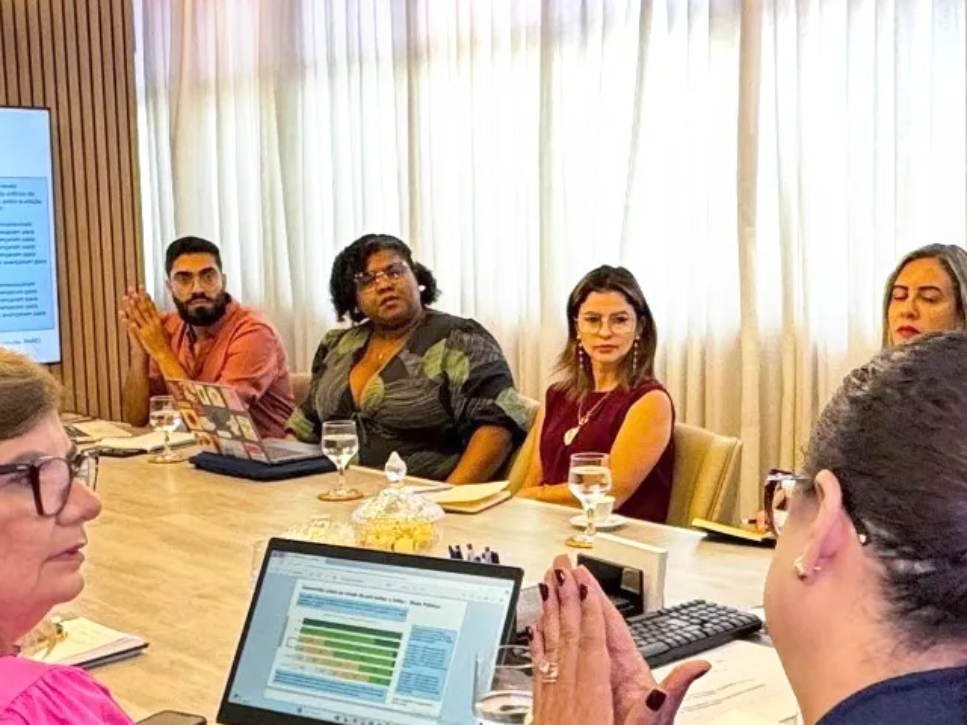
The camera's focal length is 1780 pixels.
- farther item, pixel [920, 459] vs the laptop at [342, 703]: The laptop at [342, 703]
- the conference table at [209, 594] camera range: 2.59 metres
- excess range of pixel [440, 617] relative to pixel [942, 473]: 0.69 metres
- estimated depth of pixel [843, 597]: 1.17 metres
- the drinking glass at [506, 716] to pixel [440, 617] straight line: 0.17 metres
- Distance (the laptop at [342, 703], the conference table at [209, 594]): 0.76 metres
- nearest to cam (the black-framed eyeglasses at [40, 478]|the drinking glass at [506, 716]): The black-framed eyeglasses
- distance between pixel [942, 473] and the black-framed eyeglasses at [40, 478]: 0.71 metres
